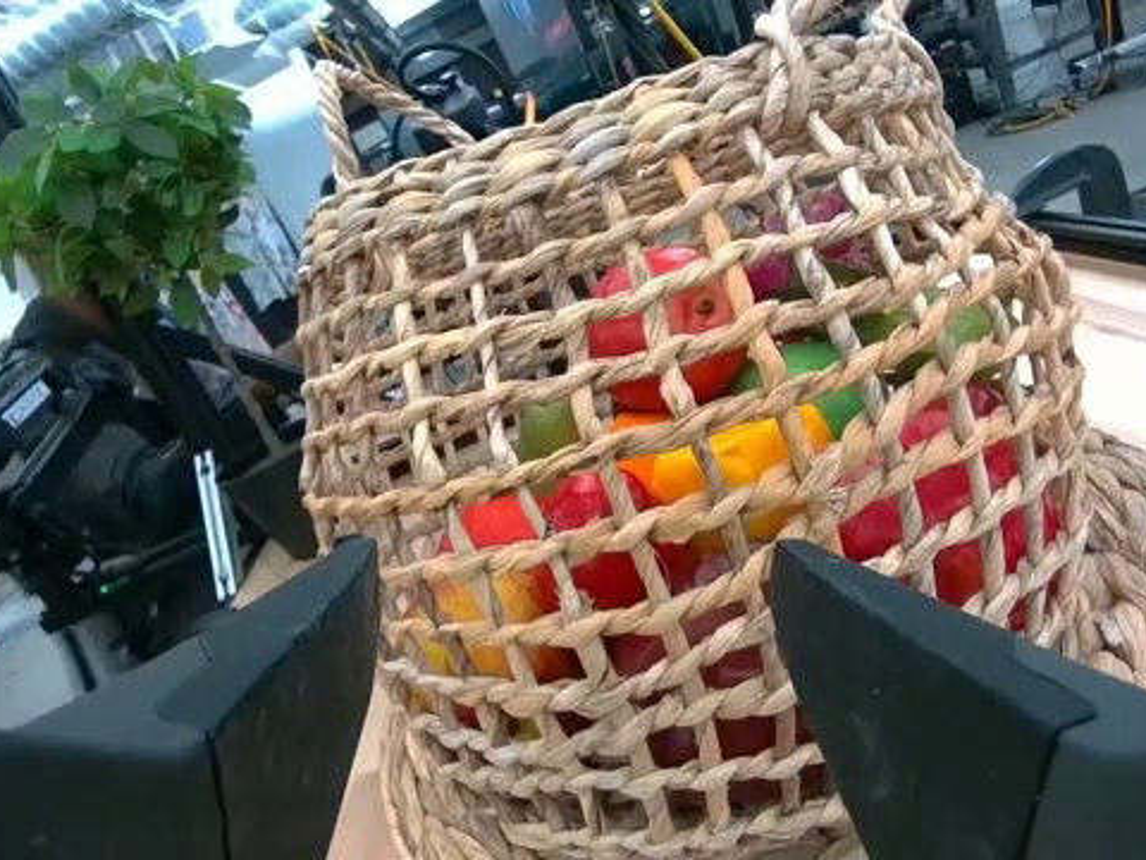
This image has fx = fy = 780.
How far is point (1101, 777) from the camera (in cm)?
5.5
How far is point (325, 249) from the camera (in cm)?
28.4
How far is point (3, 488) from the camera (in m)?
0.804
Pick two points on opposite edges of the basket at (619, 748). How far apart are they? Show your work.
True size ≈ 26.3 cm
Edge pixels: (303, 491), (1079, 385)
Apparent size = √((1079 - 303)² + (491 - 385)²) = 783 px
